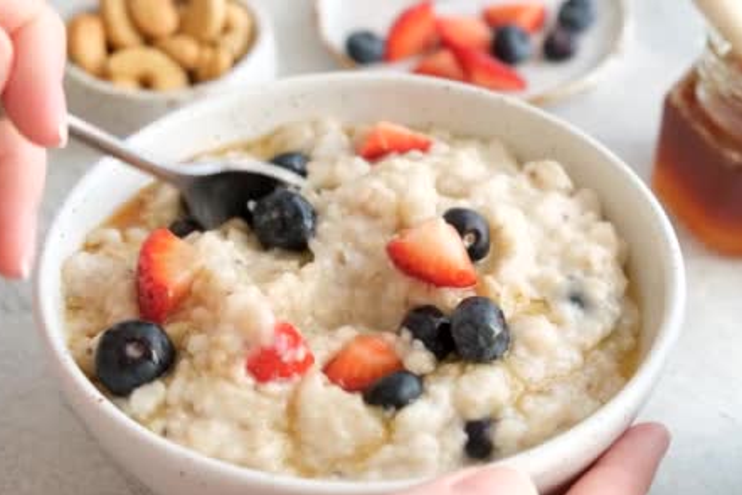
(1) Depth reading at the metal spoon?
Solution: Close to 44.5cm.
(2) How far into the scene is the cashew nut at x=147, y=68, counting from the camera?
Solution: 54.4cm from the camera.
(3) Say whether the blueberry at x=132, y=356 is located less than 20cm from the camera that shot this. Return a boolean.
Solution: False
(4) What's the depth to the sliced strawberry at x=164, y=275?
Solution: Maybe 41.9cm.
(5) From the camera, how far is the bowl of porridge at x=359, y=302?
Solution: Estimated at 42.7cm.
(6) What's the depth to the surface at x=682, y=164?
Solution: It's 50.8cm away.
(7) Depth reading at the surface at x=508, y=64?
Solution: Looks like 56.7cm.
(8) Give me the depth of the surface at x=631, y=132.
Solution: Maybe 54.8cm.
